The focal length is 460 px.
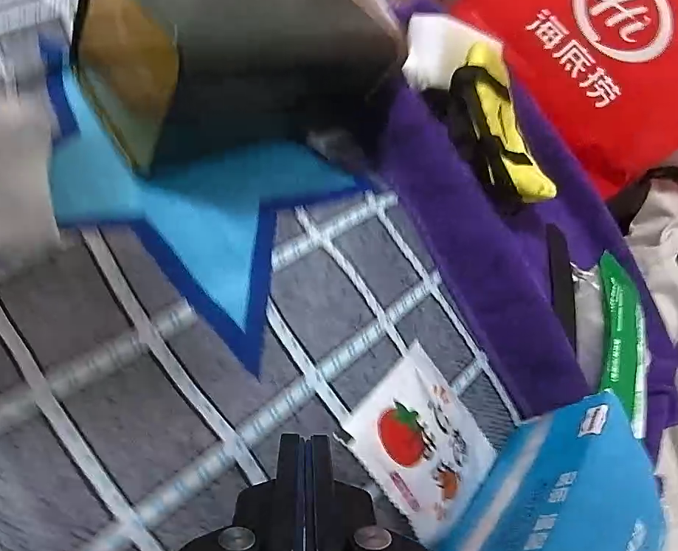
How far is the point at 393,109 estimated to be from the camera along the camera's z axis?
205 millimetres

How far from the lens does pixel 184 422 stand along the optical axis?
0.12 meters

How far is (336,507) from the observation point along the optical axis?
87 mm

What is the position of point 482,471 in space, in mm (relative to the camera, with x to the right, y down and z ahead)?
(62, 81, 174)

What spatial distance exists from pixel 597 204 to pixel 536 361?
0.21 m

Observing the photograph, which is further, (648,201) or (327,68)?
(648,201)

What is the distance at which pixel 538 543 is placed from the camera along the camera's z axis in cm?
10.6

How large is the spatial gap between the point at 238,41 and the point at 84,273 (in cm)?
8.5

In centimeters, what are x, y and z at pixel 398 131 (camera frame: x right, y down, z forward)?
(2.9, -6.8, 20.7)

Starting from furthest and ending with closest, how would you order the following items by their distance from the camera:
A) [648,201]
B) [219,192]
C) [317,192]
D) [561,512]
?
[648,201] → [317,192] → [219,192] → [561,512]

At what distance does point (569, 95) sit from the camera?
33.4 cm

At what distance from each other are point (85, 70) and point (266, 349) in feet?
0.45

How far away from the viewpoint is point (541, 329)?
7.33 inches

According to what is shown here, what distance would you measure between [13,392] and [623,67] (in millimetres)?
430

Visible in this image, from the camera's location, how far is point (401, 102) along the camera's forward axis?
202 mm

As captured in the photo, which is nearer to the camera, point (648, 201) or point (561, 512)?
point (561, 512)

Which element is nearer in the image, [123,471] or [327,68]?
[123,471]

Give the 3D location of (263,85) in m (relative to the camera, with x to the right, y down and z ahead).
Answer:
(-0.025, -0.066, 0.146)

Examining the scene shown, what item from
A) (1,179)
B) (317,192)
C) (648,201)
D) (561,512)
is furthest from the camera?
(648,201)

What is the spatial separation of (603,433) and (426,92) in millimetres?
227

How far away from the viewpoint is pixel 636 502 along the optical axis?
13.0 cm

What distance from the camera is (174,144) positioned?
14.4cm

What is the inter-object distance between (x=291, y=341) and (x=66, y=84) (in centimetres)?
14.4
